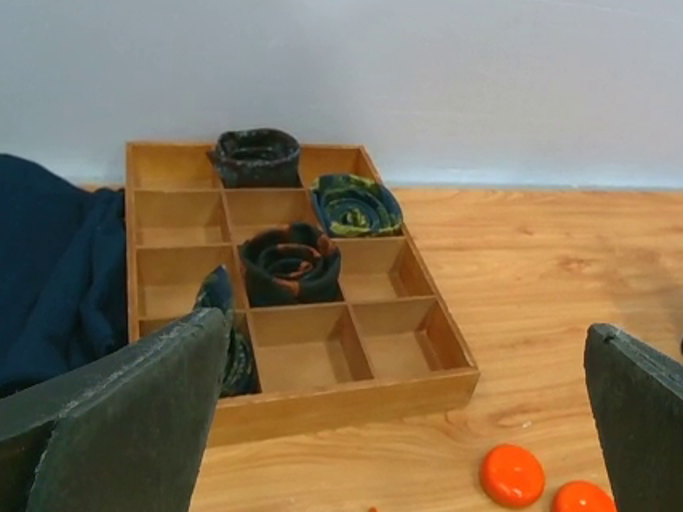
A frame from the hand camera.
Q: Say the depth of the surface at x=367, y=258. Report lengths in centimetres.
A: I'd say 61.8 centimetres.
Q: Depth estimate for the surface at x=467, y=178, please. Report lengths in centimetres.
A: Around 83.1 centimetres.
Q: Check which of the surface at x=319, y=200 and the surface at x=71, y=391 is farther from the camera.
A: The surface at x=319, y=200, it's more distant.
Q: What depth would a depth sensor at the camera report for the surface at x=619, y=504? Report lengths in centimetres.
A: About 11.8 centimetres.
Q: At what distance from the camera does the surface at x=2, y=431 appear? Report lengths in centimetres.
A: Looks like 8.0 centimetres.
Q: At what distance from the camera does the surface at x=139, y=23 appear? Report lengths in centimetres.
A: Estimated at 61.8 centimetres.
Q: What's the straight distance from the surface at x=71, y=391 over to the surface at x=319, y=200? Report lengths in centimetres.
A: approx 52.9 centimetres
Q: In the actual world, the surface at x=139, y=23 is how far from the surface at x=619, y=504? Report lengths in centimetres.
A: The distance is about 62.1 centimetres.
